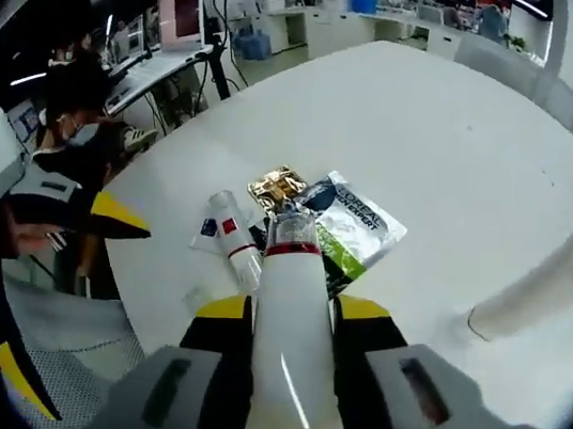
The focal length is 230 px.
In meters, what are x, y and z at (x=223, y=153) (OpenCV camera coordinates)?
(-0.101, -0.097, 0.342)

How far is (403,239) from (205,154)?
0.318 m

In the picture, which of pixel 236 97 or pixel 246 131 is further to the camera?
pixel 236 97

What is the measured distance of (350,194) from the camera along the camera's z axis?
252 millimetres

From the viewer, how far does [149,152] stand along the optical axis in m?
0.396

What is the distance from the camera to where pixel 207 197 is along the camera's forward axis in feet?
0.953

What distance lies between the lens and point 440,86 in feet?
1.313

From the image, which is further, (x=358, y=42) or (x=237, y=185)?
(x=358, y=42)

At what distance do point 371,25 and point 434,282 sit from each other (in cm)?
277.1

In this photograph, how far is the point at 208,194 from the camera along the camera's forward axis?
0.293m

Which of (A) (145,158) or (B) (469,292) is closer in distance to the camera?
(B) (469,292)

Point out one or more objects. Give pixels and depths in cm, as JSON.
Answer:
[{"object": "white bottle", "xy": [290, 337], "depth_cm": 8.7}, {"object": "gold sachet", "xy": [277, 183], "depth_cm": 28.1}, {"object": "table", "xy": [469, 134], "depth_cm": 28.6}]

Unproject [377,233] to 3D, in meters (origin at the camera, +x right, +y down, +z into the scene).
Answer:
(0.094, 0.020, 0.219)

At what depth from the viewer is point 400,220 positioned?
224 mm

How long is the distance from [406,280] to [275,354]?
159mm

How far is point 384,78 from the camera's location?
0.439 metres

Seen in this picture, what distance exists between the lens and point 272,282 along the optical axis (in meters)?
0.114

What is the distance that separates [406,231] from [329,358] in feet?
0.586
